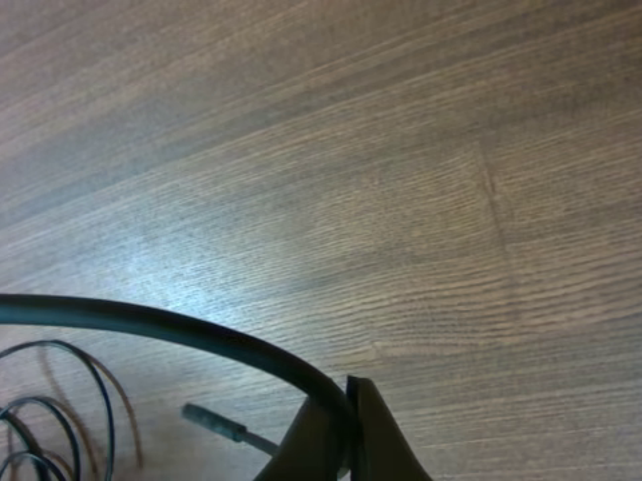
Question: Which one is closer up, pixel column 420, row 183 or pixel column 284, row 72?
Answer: pixel column 420, row 183

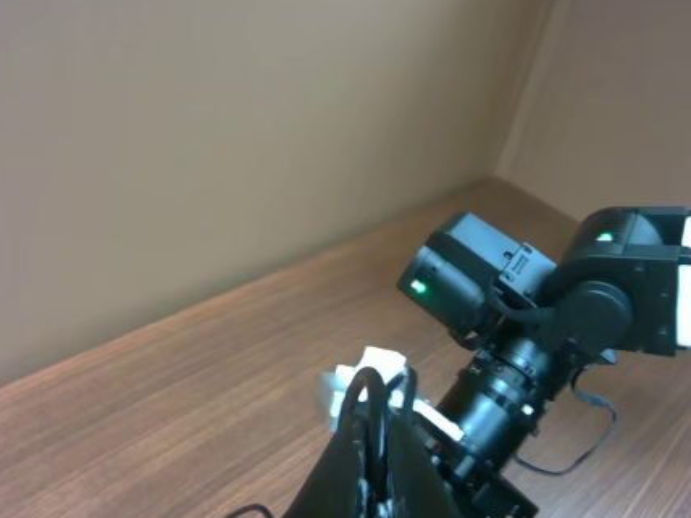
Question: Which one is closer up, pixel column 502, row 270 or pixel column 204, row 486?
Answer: pixel column 502, row 270

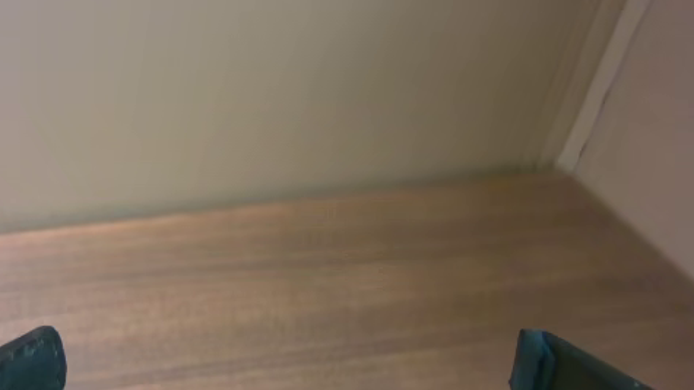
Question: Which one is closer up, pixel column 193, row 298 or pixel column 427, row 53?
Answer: pixel column 193, row 298

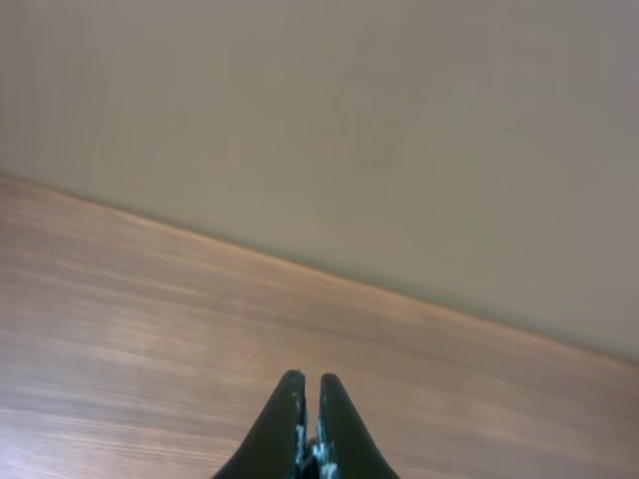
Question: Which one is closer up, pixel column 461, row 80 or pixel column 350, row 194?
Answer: pixel column 461, row 80

